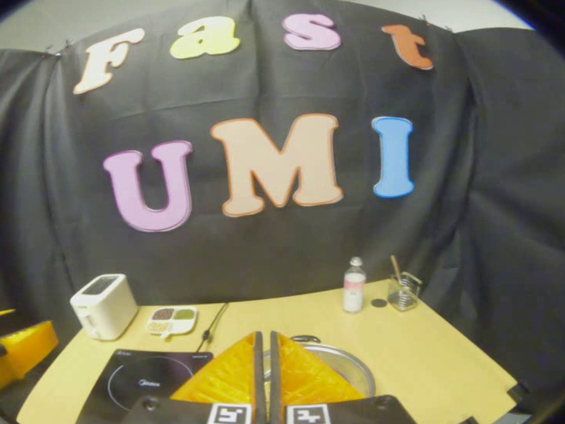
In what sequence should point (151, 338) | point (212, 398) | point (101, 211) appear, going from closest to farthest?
point (212, 398) → point (151, 338) → point (101, 211)

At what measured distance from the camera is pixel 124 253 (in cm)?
68.6

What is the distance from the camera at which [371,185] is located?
763mm

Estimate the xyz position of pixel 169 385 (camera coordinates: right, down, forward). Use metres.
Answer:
(-0.220, 0.386, 0.340)

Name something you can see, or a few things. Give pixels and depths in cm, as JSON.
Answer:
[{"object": "pot", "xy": [350, 368], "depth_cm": 40.0}, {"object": "cooktop", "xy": [148, 387], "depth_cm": 32.4}]

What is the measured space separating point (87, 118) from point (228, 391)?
0.911m

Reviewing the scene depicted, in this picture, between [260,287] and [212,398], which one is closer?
[212,398]

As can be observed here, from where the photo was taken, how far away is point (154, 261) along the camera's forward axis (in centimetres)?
71.1

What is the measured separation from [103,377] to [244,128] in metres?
0.816

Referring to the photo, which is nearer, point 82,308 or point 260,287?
point 82,308

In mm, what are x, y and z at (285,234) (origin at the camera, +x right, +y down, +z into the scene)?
(10, 77, 757)

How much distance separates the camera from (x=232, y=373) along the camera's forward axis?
8.6 cm

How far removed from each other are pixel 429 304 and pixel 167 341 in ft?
3.335

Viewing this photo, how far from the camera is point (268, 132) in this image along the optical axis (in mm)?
685

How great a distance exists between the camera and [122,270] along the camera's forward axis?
0.695 meters

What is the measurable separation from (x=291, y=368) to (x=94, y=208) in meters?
0.827

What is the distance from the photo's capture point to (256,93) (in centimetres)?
65.5

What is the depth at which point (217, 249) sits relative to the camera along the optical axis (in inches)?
28.94
